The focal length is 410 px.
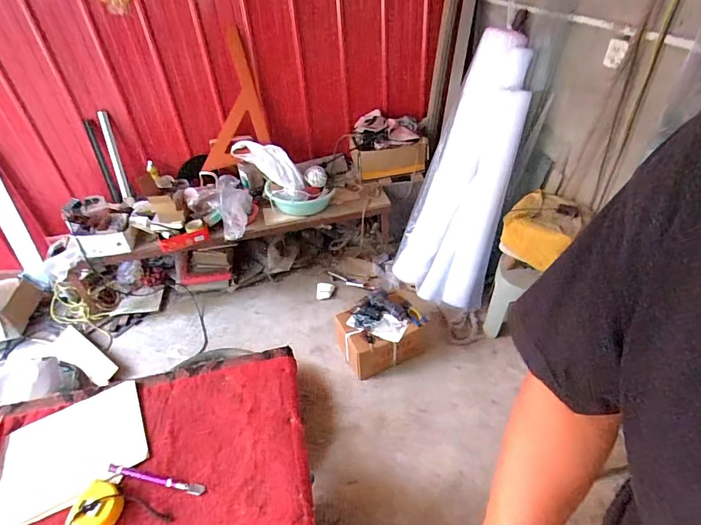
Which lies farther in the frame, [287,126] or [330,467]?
[287,126]

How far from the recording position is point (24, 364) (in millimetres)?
1251

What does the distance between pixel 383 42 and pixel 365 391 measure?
5.402 feet

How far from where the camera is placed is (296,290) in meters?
2.27

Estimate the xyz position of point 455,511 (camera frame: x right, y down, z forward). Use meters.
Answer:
(0.338, 0.803, 1.320)

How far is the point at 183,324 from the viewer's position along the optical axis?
210.8 cm

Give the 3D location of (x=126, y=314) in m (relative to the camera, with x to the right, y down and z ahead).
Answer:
(-1.183, 0.274, 2.160)

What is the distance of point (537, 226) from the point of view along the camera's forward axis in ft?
5.17

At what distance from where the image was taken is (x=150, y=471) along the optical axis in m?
0.66

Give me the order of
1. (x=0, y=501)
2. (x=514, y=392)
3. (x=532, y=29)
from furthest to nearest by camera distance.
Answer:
(x=532, y=29)
(x=514, y=392)
(x=0, y=501)

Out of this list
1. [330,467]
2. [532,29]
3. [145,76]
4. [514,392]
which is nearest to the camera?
[330,467]

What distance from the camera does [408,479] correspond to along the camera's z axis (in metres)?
1.42

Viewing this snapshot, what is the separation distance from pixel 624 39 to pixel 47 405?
6.303 ft

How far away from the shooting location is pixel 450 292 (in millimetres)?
2042

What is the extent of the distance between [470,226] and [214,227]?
49.43 inches

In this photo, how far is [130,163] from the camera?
7.387 ft

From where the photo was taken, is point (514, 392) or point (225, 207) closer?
point (514, 392)

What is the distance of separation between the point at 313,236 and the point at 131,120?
1.20 metres

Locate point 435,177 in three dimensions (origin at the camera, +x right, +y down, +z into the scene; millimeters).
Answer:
(407, -407, 1951)

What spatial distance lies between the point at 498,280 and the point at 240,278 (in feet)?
4.48

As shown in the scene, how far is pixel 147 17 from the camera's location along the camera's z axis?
209.7cm

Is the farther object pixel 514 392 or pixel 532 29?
pixel 532 29

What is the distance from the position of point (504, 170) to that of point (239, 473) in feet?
5.54
